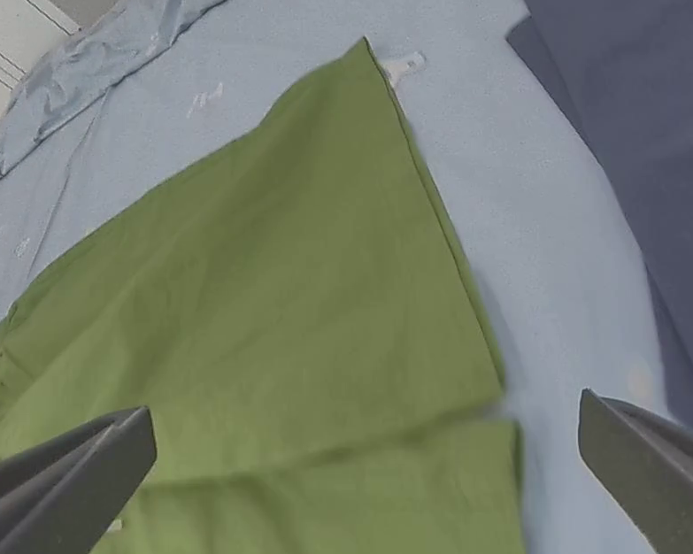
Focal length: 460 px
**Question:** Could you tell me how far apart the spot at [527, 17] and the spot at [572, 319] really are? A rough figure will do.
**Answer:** 18 cm.

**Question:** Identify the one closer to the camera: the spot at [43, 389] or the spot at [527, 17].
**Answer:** The spot at [527, 17].

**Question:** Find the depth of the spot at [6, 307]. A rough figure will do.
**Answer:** 54 cm.

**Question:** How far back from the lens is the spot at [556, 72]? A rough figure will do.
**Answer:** 21 cm.

